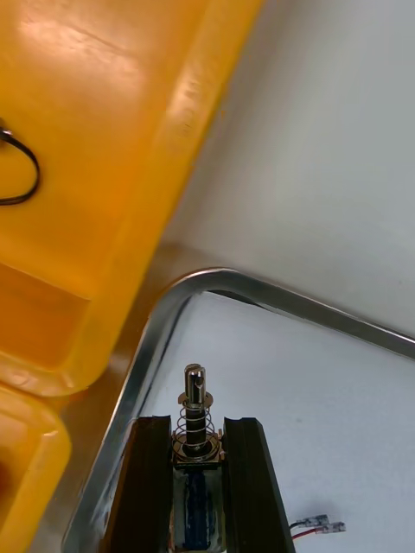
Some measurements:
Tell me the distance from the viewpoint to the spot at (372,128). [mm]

Approximately 181 mm.

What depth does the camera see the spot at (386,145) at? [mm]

It's 184 mm away.

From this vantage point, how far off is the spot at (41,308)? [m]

The depth is 0.185 m.

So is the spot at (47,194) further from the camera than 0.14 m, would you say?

Yes

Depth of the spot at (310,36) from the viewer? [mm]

I'd estimate 170 mm.

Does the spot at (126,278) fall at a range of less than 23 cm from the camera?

Yes

